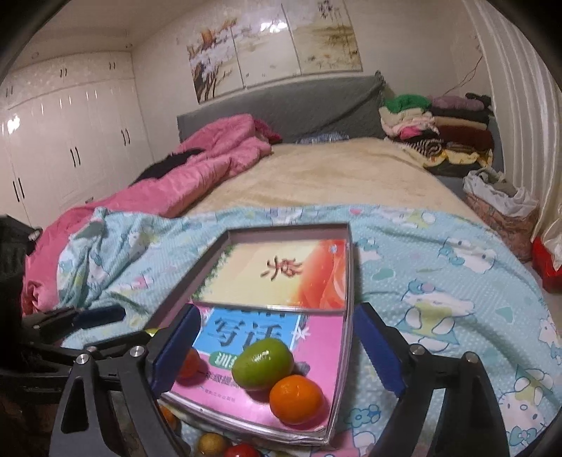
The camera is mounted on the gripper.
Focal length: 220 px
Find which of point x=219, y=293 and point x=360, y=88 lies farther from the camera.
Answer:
Point x=360, y=88
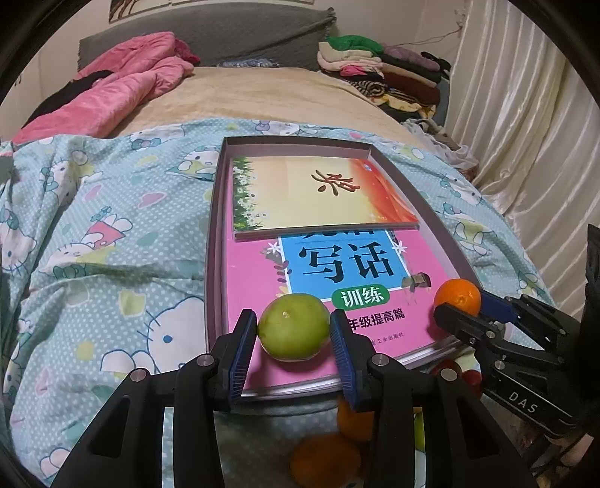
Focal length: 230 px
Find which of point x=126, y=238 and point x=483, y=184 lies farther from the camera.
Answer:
Point x=483, y=184
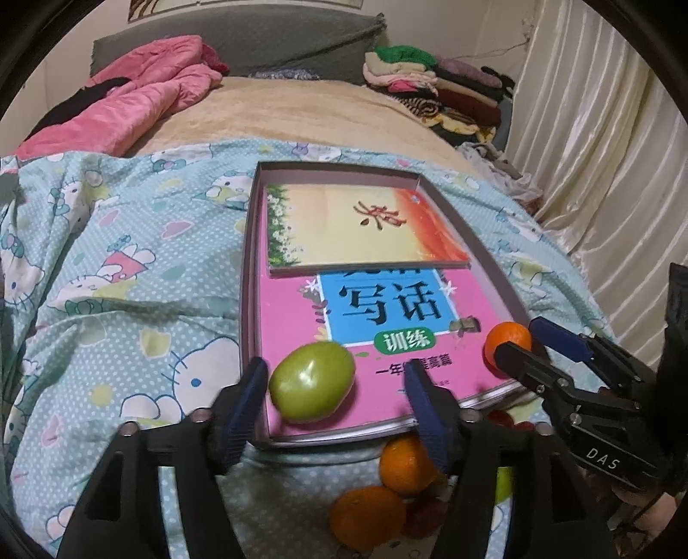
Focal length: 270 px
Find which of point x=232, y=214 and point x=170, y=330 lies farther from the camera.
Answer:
Point x=232, y=214
